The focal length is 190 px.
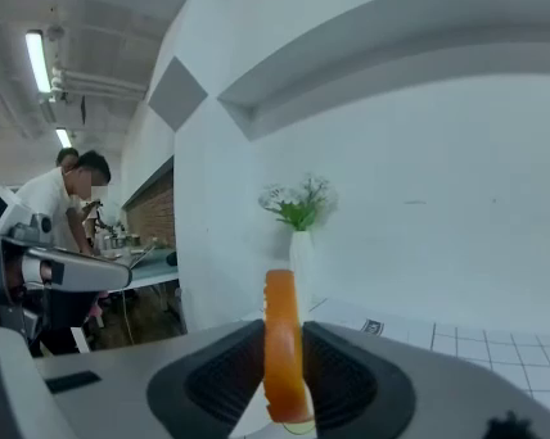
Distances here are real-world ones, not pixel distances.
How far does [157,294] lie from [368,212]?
2706mm

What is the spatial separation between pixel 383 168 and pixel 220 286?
2.141 ft

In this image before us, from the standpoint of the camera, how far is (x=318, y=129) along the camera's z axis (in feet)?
1.78

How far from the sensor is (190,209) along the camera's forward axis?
0.77 m

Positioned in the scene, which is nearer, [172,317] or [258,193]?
[258,193]

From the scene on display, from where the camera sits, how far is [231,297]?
0.72 metres

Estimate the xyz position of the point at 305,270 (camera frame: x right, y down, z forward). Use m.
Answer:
(0.083, 0.140, 0.519)

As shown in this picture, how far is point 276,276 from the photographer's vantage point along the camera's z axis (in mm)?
126

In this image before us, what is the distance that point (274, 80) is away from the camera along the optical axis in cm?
56.7

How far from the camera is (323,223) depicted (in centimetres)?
55.7

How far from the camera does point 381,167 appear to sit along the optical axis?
0.43 meters

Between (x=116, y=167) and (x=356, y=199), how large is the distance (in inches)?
244.49

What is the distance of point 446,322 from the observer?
1.044ft

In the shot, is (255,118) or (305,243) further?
(255,118)

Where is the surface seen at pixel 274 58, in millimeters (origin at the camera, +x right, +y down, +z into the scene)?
(-7, -462, 463)

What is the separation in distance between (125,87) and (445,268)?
352.1cm

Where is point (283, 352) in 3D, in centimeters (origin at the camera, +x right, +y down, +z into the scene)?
(0.4, 7.4, 9.5)

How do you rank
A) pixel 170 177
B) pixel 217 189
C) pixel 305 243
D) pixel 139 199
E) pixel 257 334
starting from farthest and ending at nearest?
pixel 139 199 → pixel 170 177 → pixel 217 189 → pixel 305 243 → pixel 257 334

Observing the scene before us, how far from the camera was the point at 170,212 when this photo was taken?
5.484ft

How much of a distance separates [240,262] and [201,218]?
22.7 cm

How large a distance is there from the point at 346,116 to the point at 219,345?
1.874 ft

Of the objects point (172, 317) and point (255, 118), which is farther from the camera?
point (172, 317)

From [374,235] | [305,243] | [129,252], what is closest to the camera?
[374,235]
